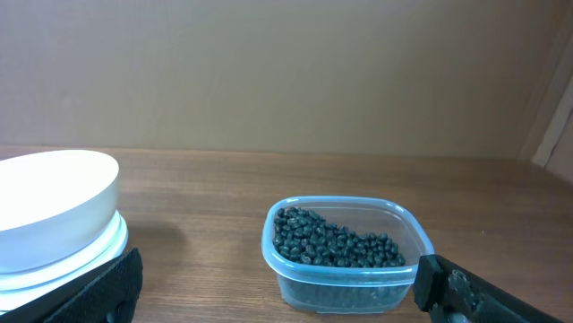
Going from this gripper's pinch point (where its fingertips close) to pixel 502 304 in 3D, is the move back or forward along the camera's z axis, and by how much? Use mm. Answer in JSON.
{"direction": "back", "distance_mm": 32}

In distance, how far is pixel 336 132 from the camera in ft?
2.030

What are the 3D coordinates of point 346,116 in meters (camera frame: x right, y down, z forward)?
(0.131, -0.093, 0.603)

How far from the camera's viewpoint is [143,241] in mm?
371

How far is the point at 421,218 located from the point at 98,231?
42.4 cm

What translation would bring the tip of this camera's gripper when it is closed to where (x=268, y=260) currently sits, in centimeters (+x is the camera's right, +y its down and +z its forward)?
(-1.4, 5.5, 16.7)

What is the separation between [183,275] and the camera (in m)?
0.325

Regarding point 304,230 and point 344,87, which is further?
point 344,87

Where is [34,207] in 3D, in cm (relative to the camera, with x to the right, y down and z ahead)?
(-30.3, 5.7, 34.9)

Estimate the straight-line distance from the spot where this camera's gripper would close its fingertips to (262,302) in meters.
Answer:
0.232

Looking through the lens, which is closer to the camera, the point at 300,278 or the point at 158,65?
the point at 300,278

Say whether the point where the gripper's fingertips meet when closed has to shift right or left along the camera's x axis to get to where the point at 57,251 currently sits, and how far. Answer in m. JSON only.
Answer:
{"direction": "left", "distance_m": 0.213}

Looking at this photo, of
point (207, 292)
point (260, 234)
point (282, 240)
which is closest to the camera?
point (282, 240)

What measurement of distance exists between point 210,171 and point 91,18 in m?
0.354

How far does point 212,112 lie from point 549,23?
2.141ft

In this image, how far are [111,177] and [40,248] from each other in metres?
0.088

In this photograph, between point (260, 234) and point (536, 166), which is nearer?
point (260, 234)

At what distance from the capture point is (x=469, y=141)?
2.048ft

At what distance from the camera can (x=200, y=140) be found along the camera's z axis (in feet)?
2.065

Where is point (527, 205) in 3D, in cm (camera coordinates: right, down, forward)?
(40.7, 7.3, 47.9)

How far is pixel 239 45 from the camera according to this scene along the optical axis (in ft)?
1.786

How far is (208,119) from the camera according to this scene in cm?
60.9

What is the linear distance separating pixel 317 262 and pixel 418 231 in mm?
111

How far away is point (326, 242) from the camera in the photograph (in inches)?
11.62

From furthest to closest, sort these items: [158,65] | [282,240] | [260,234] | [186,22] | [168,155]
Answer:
[168,155], [158,65], [186,22], [260,234], [282,240]

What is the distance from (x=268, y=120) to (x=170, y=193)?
0.804ft

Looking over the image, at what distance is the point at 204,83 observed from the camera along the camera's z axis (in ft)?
1.891
